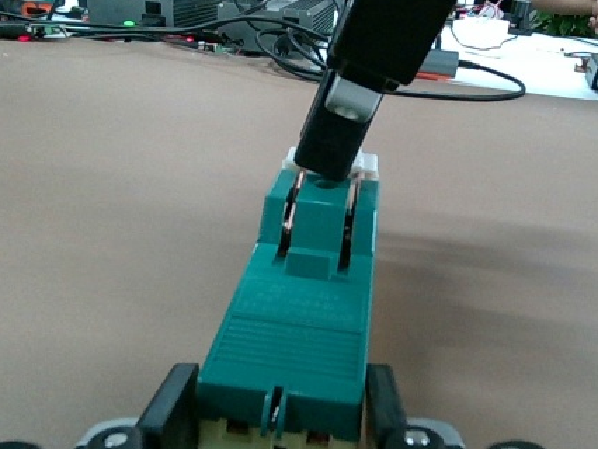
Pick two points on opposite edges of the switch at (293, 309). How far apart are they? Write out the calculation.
True size ~ 4.3 cm
Endpoints: (230, 304), (371, 317)
Apparent size = sqrt((371 - 230)**2 + (317 - 304)**2) = 142 px
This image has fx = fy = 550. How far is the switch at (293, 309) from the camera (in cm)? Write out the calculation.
Depth = focal length * true size / apparent size = 550 * 4.3 / 142 = 16.7 cm
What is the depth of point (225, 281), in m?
0.23
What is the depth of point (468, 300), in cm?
23.3
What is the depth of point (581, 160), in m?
0.41
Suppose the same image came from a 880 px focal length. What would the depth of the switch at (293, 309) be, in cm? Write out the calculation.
Depth = focal length * true size / apparent size = 880 * 4.3 / 142 = 26.6 cm
